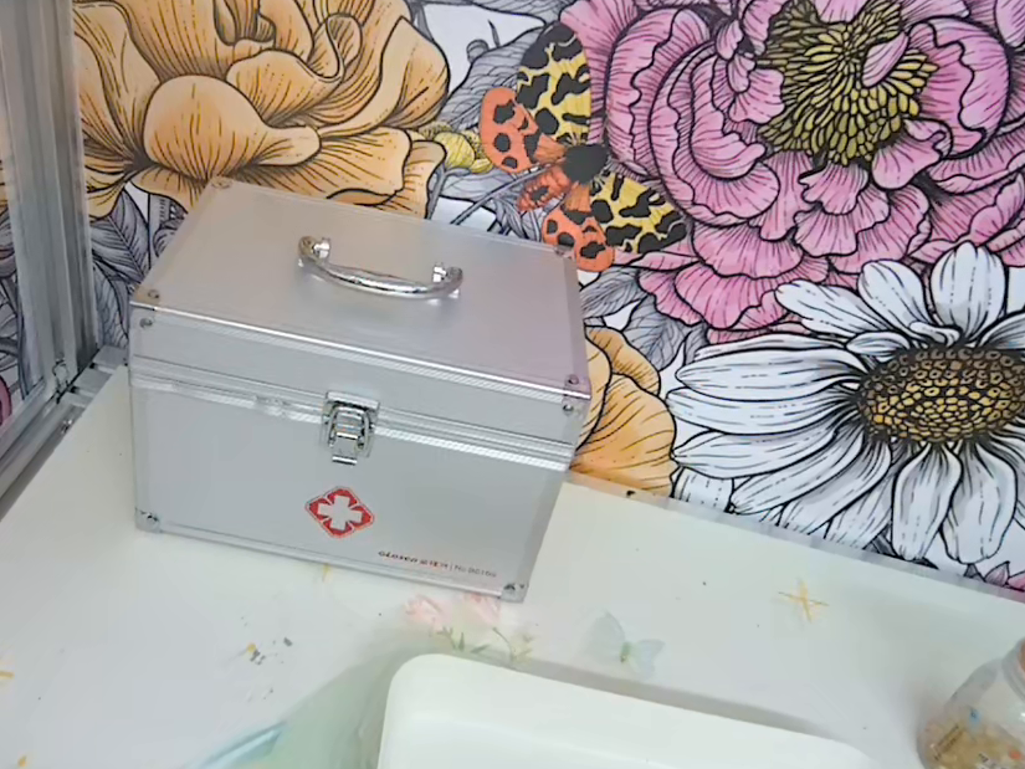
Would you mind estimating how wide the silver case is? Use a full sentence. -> For the silver case, the width is 24.9 centimetres.
